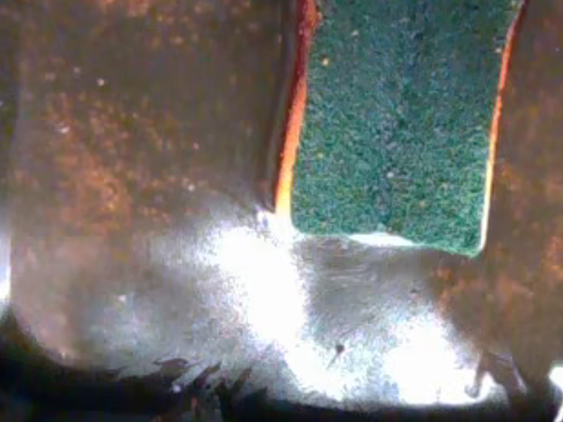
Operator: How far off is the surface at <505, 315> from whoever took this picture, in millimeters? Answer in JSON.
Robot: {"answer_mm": 168}
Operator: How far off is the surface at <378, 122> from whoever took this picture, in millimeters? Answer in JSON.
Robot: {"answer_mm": 128}
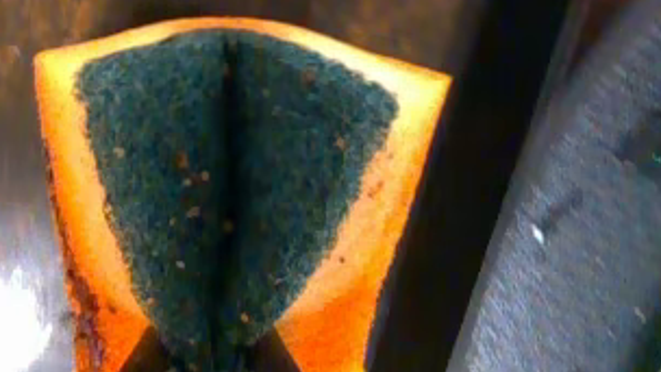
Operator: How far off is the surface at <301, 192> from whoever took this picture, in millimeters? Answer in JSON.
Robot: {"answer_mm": 83}
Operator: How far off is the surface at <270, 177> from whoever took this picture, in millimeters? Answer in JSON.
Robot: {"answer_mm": 83}
